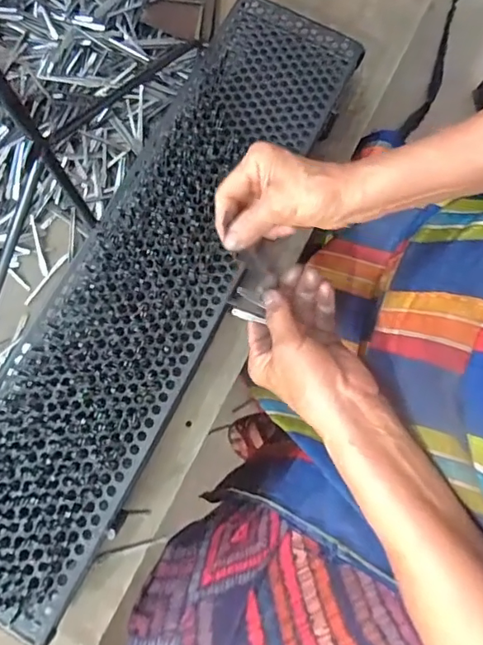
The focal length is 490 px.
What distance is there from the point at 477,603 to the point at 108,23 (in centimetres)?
61.3

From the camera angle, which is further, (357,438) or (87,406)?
(87,406)

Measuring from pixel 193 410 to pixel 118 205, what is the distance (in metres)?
0.21

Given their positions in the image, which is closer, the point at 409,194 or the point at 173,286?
the point at 409,194

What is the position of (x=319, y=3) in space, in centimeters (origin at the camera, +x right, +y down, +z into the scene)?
(9.5, -40.0, 55.0)

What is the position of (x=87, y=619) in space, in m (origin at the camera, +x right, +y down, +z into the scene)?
(-0.138, 0.248, 0.469)

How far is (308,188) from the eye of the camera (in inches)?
13.75

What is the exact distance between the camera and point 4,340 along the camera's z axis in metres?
0.49

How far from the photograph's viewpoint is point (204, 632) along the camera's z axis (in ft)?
1.45

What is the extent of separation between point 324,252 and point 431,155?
19.8 centimetres

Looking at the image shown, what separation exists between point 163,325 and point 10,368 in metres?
0.14

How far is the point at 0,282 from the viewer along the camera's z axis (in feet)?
1.63

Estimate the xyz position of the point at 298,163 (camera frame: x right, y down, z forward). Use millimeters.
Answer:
(41, -124, 356)

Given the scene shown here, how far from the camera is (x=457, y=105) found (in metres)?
1.09

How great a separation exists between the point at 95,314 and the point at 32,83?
290 mm

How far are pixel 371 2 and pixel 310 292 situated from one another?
412mm

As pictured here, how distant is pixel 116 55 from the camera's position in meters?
0.51

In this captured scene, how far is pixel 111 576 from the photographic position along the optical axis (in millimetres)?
477

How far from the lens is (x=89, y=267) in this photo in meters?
0.43

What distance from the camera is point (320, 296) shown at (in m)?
0.41
